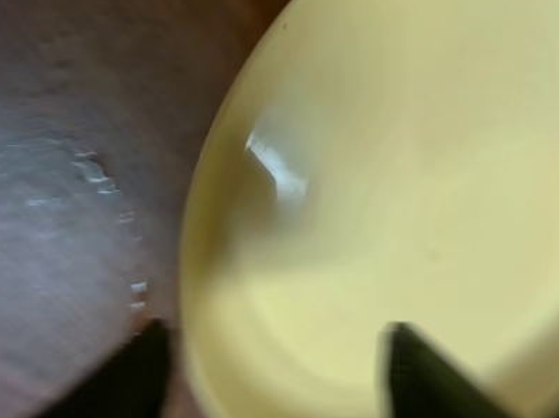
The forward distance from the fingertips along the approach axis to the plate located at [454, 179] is 2.5 inches.
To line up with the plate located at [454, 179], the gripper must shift right.
